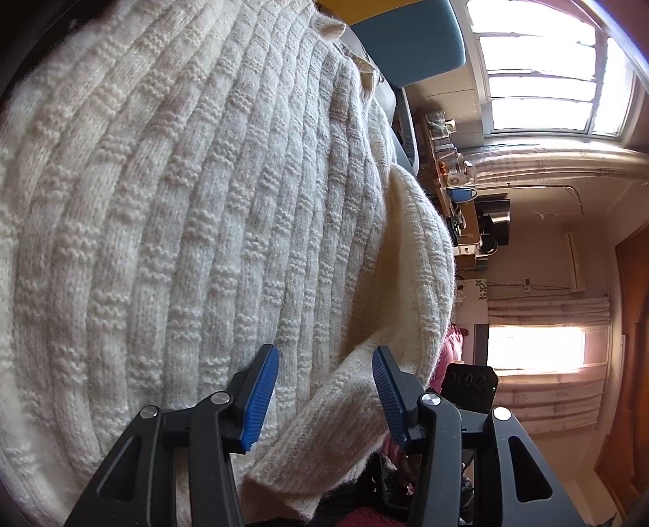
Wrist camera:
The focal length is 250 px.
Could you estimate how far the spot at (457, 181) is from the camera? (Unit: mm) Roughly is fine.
About 1393 millimeters.
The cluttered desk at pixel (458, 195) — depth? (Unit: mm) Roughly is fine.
About 1738 millimeters.
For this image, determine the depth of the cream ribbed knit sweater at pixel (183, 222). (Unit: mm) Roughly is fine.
About 85 millimeters.
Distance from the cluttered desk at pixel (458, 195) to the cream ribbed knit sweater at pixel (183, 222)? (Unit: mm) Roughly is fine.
About 2134 millimeters.
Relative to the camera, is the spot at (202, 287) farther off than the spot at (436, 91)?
No.
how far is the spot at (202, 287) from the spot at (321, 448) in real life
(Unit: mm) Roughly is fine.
About 107 millimeters.
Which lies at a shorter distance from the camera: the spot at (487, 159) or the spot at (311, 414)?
The spot at (311, 414).
